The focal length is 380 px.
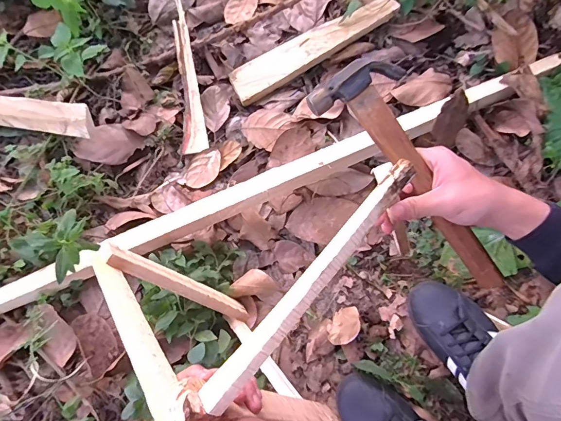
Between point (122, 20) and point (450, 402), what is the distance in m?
0.890

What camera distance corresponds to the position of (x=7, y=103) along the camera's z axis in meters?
0.628

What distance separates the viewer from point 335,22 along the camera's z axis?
73.5 cm

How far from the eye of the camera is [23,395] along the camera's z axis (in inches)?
21.74

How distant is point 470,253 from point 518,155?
319 millimetres

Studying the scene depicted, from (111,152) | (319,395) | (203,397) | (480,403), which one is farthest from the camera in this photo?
(111,152)

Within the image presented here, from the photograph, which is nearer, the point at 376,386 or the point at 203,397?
the point at 203,397

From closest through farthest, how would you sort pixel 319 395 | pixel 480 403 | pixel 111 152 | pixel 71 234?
pixel 480 403 → pixel 71 234 → pixel 319 395 → pixel 111 152

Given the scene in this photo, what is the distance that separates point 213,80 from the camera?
0.758 m

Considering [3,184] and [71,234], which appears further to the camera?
[3,184]

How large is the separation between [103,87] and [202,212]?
325 millimetres

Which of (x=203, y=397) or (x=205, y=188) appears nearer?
(x=203, y=397)

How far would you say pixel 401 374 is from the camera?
0.594 metres

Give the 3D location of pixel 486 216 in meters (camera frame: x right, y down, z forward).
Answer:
(0.204, 0.006, 0.379)

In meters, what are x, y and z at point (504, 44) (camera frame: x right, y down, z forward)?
(0.394, -0.292, 0.675)

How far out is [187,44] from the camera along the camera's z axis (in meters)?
0.727

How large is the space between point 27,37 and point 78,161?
28.8cm

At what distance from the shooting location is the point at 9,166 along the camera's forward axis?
2.134ft

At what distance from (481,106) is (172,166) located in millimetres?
553

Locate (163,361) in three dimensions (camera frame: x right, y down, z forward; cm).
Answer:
(-10.5, 13.6, 34.4)

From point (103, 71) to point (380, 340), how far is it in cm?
69.5

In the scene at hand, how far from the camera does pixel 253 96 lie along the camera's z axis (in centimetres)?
73.5

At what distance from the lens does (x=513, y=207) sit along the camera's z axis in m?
0.372
